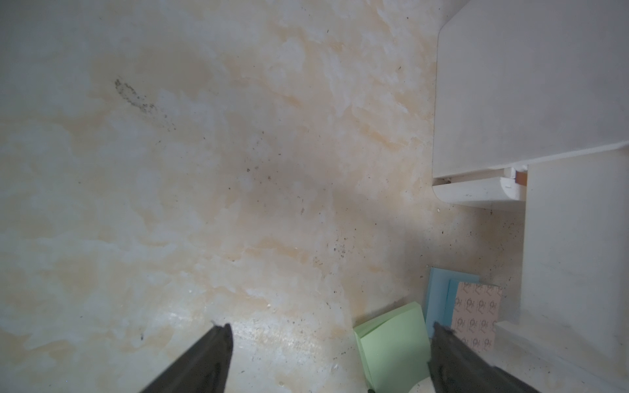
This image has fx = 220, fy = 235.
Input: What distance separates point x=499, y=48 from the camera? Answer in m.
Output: 0.195 m
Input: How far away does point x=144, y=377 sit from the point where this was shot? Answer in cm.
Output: 16.9 cm
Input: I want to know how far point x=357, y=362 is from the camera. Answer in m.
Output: 0.228 m
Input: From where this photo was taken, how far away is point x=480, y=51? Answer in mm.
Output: 211 mm
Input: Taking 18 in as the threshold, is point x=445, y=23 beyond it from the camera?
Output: nope
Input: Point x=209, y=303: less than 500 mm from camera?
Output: yep
